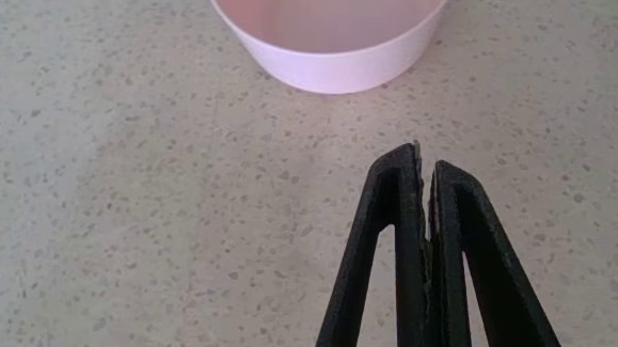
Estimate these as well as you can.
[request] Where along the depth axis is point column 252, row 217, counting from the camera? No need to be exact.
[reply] 31 centimetres
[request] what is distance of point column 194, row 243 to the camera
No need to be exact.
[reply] 31 centimetres
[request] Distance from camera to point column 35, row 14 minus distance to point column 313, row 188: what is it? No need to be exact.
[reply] 7 centimetres
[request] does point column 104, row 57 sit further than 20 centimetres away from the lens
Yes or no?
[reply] yes
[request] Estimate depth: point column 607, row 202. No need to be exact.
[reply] 30 centimetres
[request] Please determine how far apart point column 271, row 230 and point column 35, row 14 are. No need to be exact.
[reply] 19 centimetres
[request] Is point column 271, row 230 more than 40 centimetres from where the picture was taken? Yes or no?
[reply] no
